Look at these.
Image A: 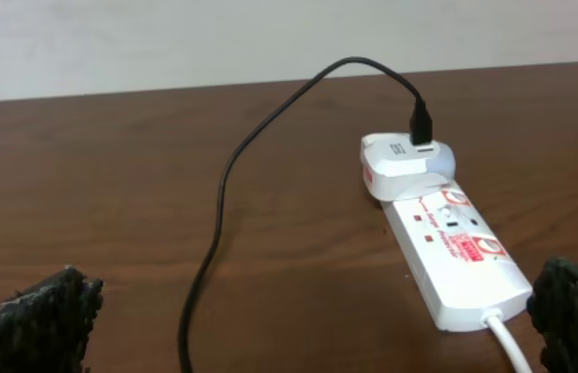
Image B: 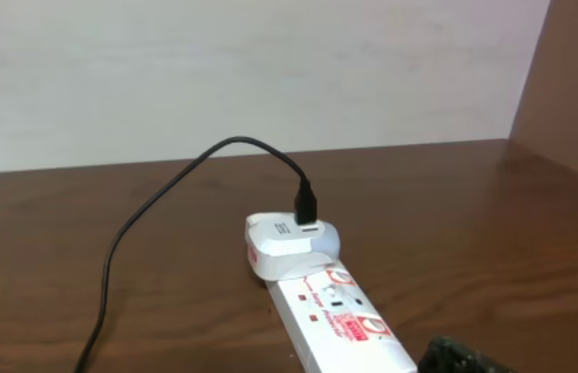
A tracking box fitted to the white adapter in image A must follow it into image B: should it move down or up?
down
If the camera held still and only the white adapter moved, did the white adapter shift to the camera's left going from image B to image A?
no
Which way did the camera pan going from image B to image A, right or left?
left
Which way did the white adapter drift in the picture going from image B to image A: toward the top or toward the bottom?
toward the top
